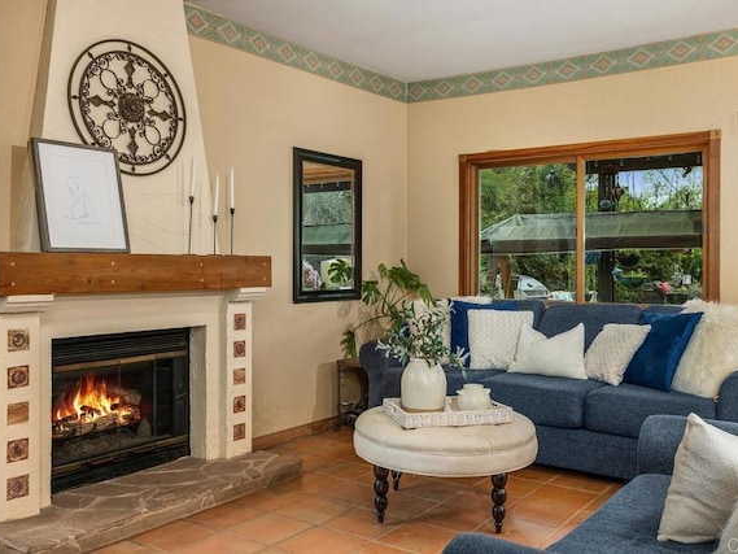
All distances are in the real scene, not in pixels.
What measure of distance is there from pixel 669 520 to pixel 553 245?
149 inches

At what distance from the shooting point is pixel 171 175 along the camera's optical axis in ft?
12.4

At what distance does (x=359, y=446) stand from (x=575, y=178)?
310 centimetres

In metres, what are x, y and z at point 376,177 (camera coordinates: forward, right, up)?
(5.72, 0.06, 0.82)

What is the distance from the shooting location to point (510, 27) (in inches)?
178

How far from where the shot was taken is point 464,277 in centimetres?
577

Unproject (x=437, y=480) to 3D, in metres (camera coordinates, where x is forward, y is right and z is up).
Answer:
(3.86, 0.38, -1.13)

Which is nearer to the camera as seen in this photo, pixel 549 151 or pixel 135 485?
pixel 135 485

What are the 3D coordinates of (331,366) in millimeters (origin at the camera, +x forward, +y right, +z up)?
(5290, -285, -680)

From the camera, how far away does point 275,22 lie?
4.45 m

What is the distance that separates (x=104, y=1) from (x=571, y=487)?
3.54 metres

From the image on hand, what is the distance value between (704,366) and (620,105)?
2135 mm

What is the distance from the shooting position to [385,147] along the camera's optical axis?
5811 mm

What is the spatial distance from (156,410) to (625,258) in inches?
134

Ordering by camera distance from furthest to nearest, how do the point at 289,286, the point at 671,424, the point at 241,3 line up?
the point at 289,286, the point at 241,3, the point at 671,424

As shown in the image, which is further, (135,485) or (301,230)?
(301,230)

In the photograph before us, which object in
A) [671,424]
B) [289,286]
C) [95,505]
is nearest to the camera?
[671,424]

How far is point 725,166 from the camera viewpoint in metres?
4.60

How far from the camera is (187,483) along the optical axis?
11.6 ft

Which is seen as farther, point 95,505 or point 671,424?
point 95,505

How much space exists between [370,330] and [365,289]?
0.40m

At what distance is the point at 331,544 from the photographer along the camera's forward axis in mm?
3030

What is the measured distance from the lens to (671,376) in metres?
3.84
